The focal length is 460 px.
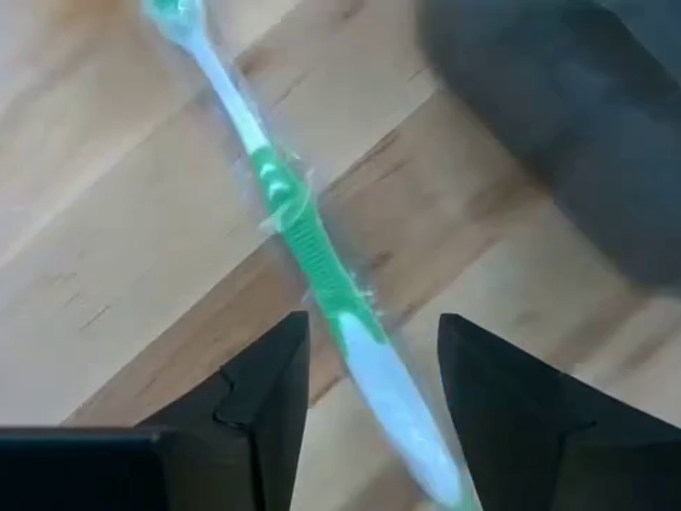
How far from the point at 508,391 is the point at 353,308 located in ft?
0.217

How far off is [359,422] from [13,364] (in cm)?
10.1

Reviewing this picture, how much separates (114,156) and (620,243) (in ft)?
0.483

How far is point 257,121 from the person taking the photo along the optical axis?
12.9cm

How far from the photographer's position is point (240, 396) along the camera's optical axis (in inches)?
2.55

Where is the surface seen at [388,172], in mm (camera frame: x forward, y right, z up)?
(131, 13, 24)

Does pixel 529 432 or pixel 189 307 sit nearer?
pixel 529 432

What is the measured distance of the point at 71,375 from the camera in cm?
12.9

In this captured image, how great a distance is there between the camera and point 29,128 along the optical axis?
12.5cm

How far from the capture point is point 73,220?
0.417ft

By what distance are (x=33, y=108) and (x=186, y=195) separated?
0.159 feet

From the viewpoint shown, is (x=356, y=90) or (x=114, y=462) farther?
(x=356, y=90)

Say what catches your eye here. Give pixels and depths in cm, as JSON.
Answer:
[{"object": "green-and-white toothbrush", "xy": [315, 270], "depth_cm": 13.1}]

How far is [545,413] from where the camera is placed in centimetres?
6.1

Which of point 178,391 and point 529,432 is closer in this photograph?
point 529,432

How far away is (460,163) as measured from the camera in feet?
0.433

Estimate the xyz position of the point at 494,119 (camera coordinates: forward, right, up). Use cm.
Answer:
(13.2, 4.4, 3.9)

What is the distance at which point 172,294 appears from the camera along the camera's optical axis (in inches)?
5.10
